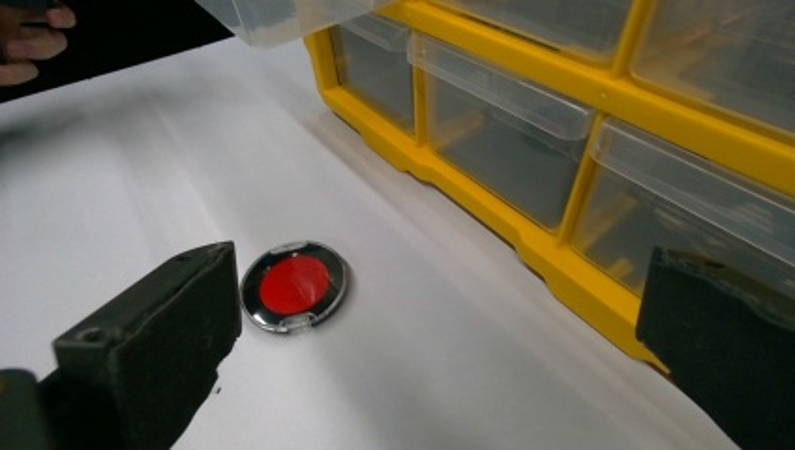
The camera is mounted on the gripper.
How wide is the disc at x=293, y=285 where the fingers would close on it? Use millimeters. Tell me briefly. The real width of the disc at x=293, y=285 is roughly 59 millimeters.
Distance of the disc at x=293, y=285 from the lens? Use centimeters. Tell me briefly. The depth of the disc at x=293, y=285 is 23.5 centimeters.
